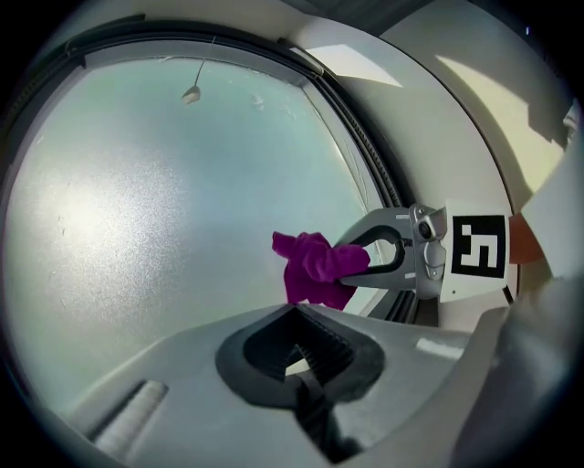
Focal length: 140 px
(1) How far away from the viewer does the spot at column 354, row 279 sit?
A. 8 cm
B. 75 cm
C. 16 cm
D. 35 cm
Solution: C. 16 cm
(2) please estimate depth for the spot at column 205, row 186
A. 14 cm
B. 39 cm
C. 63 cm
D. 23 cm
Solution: A. 14 cm
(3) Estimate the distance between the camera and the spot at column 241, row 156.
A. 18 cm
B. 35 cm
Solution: A. 18 cm
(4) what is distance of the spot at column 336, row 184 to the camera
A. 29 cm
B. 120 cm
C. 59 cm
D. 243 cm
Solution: A. 29 cm
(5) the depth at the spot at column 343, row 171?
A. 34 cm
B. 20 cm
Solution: A. 34 cm
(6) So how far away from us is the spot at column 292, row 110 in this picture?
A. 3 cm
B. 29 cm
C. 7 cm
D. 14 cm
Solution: B. 29 cm
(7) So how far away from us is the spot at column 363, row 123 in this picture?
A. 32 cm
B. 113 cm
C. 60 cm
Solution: A. 32 cm
